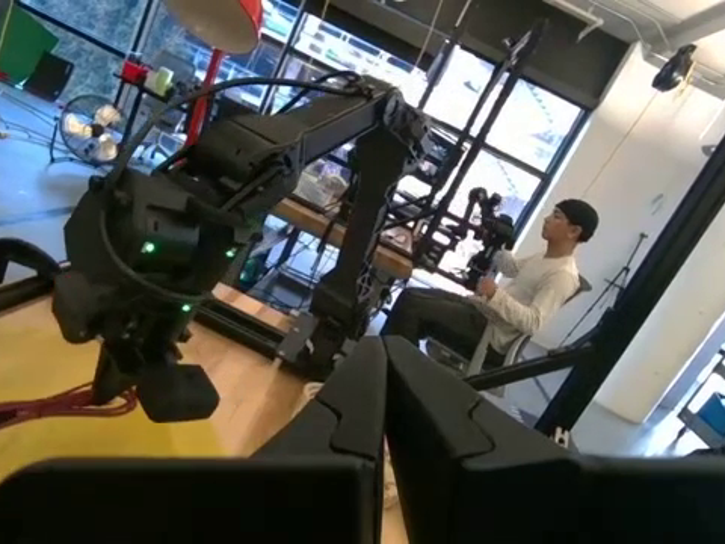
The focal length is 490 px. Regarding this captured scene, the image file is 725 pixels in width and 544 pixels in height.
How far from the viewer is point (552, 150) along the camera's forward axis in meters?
4.729

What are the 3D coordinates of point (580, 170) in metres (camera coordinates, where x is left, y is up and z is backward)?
(-2.037, 0.956, -4.676)

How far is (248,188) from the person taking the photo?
1.193 feet

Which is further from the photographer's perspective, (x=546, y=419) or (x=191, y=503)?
(x=546, y=419)

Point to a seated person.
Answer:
(518, 287)

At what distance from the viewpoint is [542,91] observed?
4642 millimetres

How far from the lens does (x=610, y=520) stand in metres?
0.037

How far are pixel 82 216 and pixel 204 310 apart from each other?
45.9 cm

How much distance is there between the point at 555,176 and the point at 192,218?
4.849m

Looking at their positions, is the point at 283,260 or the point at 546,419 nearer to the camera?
the point at 546,419

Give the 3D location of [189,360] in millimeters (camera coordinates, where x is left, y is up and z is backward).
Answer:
(231, -118, -640)

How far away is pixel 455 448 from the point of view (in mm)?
61

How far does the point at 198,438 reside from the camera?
1.498ft

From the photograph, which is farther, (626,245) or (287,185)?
(626,245)

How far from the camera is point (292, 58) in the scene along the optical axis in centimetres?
463.0

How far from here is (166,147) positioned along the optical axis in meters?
4.471

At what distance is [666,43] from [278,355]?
4.726 metres

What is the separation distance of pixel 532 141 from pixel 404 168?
457.2 centimetres
